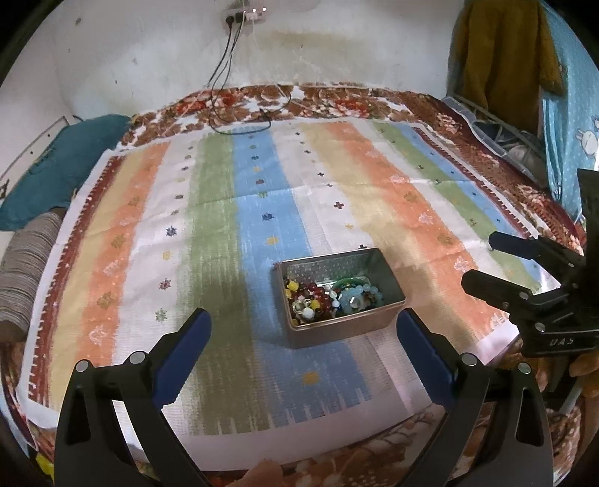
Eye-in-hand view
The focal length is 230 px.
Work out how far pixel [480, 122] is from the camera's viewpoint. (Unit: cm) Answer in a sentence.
Pixel [480, 122] has a depth from the camera of 83.4 centimeters.
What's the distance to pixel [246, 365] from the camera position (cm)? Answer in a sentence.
The distance from the camera to pixel [246, 365] is 24.9 centimeters.
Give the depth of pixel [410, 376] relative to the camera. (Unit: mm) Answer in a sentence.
From where the picture was taken, pixel [410, 376] is about 234 millimeters away.
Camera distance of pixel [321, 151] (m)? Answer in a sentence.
The distance between the lens and pixel [321, 151] is 0.598 meters.
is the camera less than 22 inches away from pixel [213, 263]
yep
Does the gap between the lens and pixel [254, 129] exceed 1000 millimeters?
nope
